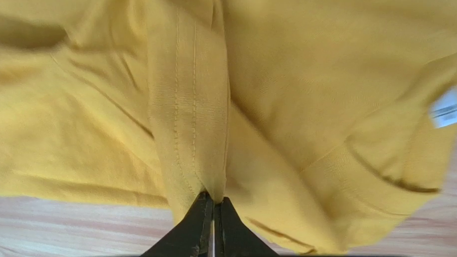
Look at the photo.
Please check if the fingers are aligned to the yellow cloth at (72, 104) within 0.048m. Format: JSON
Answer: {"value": false}
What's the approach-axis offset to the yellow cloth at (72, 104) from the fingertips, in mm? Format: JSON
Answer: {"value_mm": 50}
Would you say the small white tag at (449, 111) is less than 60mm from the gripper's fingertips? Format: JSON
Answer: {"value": false}
